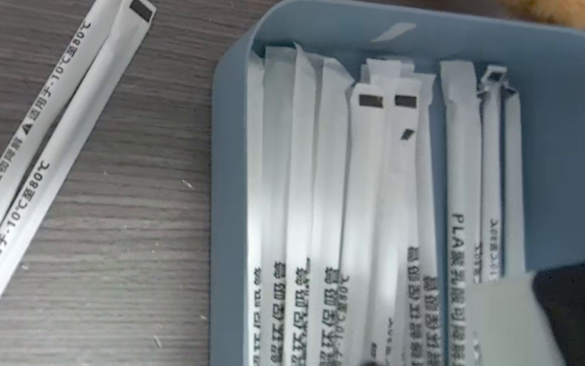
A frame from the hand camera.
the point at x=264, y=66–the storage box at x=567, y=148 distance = 15 cm
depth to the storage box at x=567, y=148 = 28 cm
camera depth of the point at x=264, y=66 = 21 cm
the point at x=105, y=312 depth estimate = 19 cm
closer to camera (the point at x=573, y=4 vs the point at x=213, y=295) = the point at x=213, y=295
